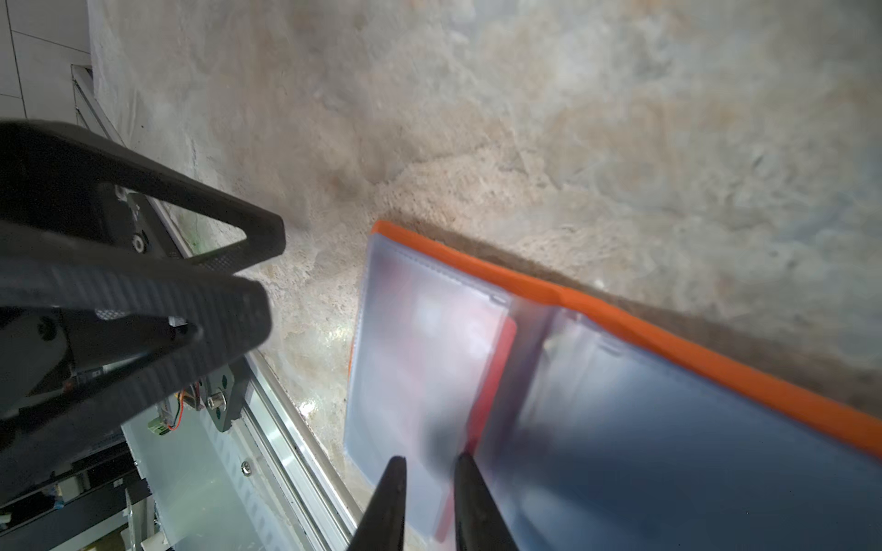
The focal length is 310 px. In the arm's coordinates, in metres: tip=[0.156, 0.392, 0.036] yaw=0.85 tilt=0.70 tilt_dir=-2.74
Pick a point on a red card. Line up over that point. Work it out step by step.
Red card: pixel (494, 372)
Spot straight below the gripper: (437, 458)
Offset right in the image ≈ 0.017 m
Offset up in the image ≈ 0.032 m
Image right, in the arm's axes = (cos(yaw), sin(yaw)) = (cos(0.85), sin(0.85)) = (0.660, 0.751)
Image up, in the arm's axes = (-sin(yaw), cos(yaw)) = (-0.751, 0.660)
Move = offset right × image right + offset up × image up = 0.017 × (0.660, 0.751) + 0.032 × (-0.751, 0.660) = (-0.013, 0.034) m
Goal = tip + move = (0.156, 0.392) + (-0.013, 0.034) = (0.143, 0.426) m
Length of the move = √((-0.013)² + 0.034²) = 0.036 m
Lined up to begin with (within 0.02 m)? 0.036 ≥ 0.02, so no
